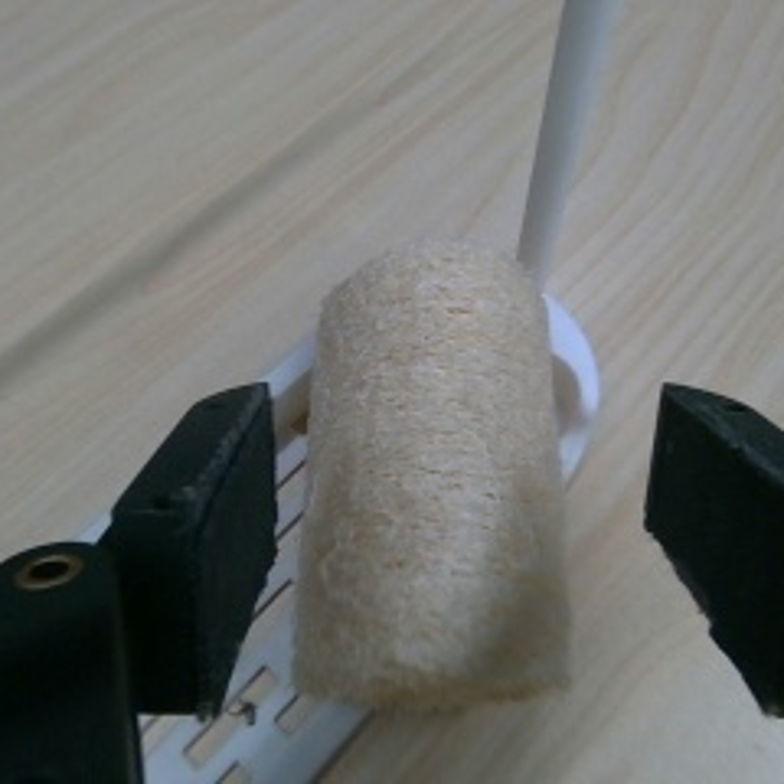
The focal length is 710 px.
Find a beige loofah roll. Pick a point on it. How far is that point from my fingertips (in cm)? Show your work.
Where the fingertips would meet: pixel (462, 439), depth ≈ 11.4 cm
Beige loofah roll: pixel (436, 475), depth ≈ 11.1 cm
Ahead = object depth - fingertip depth = 11.1 - 11.4 = -0.3 cm
Right of the fingertips ≈ -0.4 cm
Down from the fingertips ≈ 0.5 cm
Total distance = √(ahead² + right² + down²) = √((-0.3)² + (-0.4)² + 0.5²) = 0.7 cm
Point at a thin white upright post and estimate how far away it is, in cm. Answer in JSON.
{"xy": [563, 148], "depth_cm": 12.4}
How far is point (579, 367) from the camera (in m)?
0.16
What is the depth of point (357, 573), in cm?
10.6
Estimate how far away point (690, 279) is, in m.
0.19
